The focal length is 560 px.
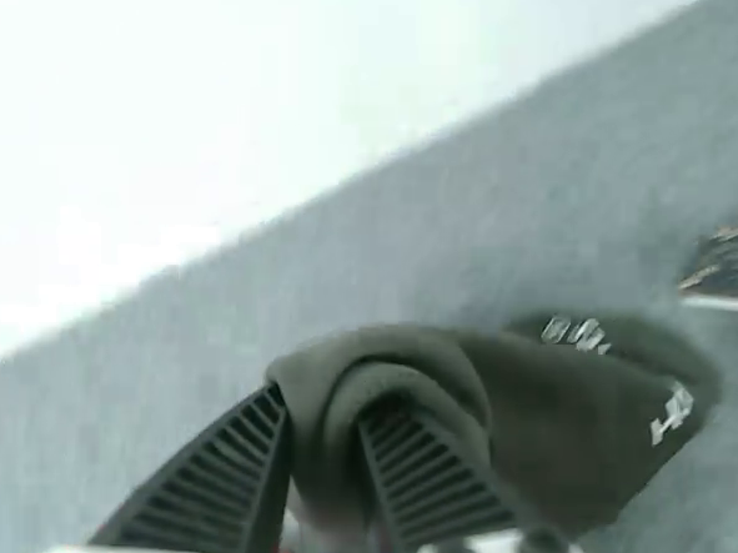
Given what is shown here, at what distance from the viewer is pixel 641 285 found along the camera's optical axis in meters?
0.402

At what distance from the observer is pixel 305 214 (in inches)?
20.22

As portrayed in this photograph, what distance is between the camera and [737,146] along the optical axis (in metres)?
0.443

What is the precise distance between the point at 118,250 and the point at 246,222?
113 mm

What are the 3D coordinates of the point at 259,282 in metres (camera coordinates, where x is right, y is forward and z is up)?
(-0.095, 0.482, -0.005)

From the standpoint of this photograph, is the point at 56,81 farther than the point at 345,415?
Yes

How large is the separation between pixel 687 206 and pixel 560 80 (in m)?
0.172

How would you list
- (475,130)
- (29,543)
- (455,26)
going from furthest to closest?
(475,130) > (455,26) > (29,543)

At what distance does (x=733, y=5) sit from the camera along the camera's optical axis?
20.68 inches

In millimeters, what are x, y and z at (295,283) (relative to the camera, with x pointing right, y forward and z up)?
(-62, 472, -6)

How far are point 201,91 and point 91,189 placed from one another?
0.116m

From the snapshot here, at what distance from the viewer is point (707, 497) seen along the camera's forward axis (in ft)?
1.064

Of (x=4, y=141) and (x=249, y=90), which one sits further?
(x=249, y=90)

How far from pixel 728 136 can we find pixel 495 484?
0.467 metres

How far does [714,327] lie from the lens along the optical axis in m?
0.373

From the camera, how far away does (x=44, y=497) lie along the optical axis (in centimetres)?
42.2

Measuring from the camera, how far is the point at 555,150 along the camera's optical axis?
0.484 meters
